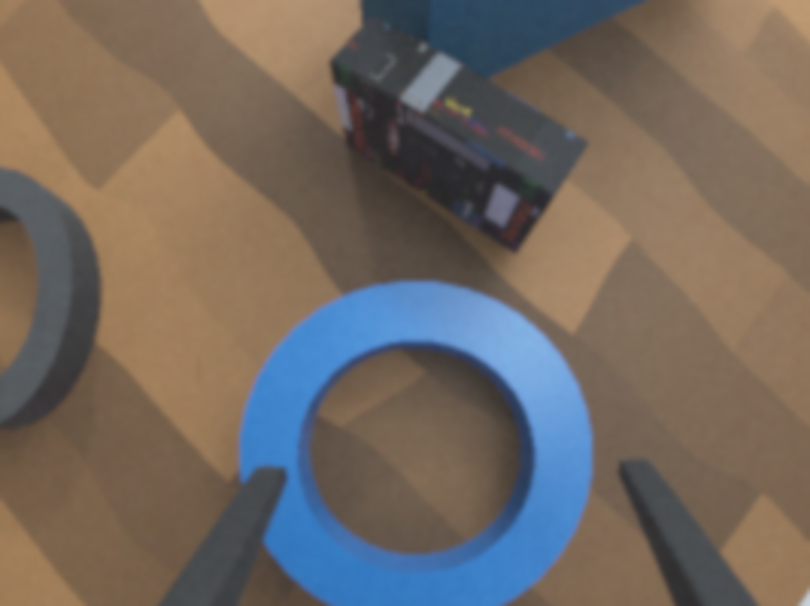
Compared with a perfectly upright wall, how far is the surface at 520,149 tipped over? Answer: 89 degrees
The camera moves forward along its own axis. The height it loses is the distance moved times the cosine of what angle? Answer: 10 degrees
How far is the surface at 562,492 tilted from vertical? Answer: 90 degrees
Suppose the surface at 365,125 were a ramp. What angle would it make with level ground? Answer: 90 degrees
